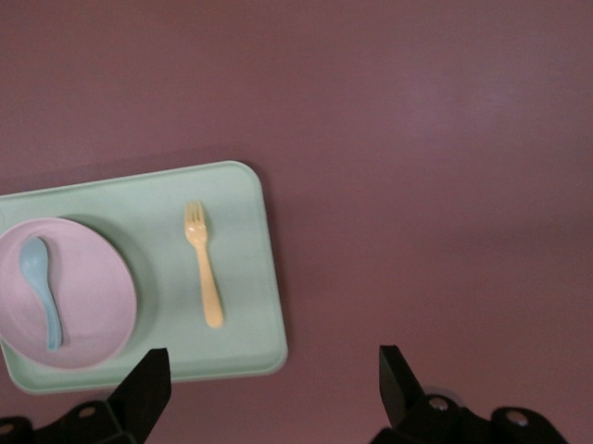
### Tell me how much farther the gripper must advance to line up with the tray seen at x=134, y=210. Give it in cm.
26.9

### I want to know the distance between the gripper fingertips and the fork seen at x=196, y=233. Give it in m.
0.276

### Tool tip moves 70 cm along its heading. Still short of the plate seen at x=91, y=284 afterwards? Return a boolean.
False

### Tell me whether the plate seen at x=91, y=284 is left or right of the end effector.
left

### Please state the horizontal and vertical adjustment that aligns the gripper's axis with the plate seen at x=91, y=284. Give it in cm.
left by 24.3, down by 4.7

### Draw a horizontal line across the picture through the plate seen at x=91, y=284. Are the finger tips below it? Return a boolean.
True

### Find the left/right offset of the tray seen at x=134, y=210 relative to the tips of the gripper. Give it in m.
left by 0.182

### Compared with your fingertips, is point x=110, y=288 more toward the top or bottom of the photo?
Top

